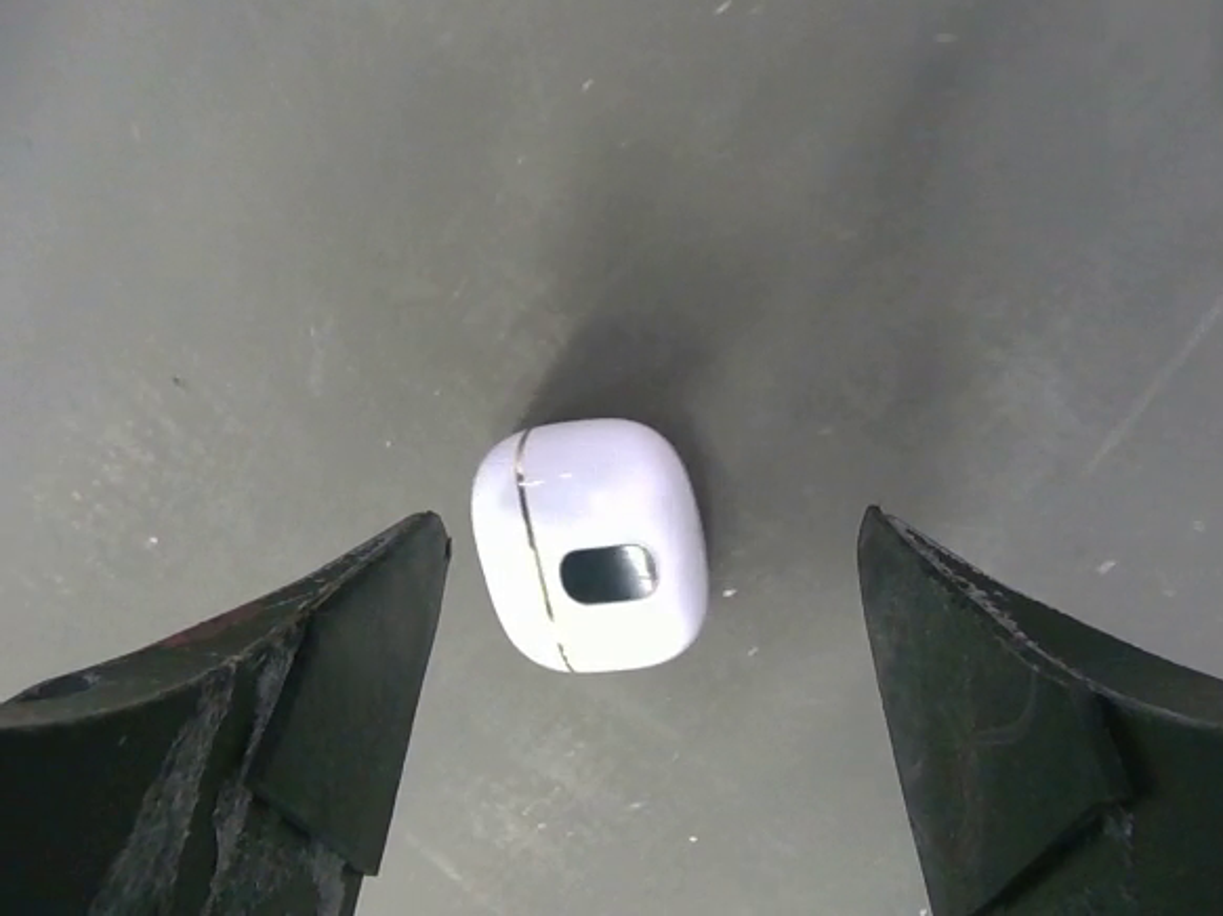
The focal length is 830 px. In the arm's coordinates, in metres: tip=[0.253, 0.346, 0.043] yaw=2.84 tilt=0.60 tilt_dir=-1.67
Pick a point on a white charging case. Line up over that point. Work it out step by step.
White charging case: at (585, 522)
Where the gripper would land: (657, 514)
Offset right in the picture ≈ -0.013 m
Offset up in the picture ≈ -0.001 m
Picture right, in the arm's axes = (cos(yaw), sin(yaw)) = (cos(2.84), sin(2.84)) = (-0.955, 0.297)
Picture up, in the arm's axes = (-sin(yaw), cos(yaw)) = (-0.297, -0.955)
Move = offset right × picture right + offset up × picture up = -0.013 × (-0.955, 0.297) + (-0.001) × (-0.297, -0.955) = (0.013, -0.003) m
New position = tip + move = (0.253, 0.346) + (0.013, -0.003) = (0.266, 0.343) m
Length of the move = √(0.013² + (-0.003)²) = 0.013 m
Lined up before moving (within 0.02 m)? 0.013 < 0.02, so yes
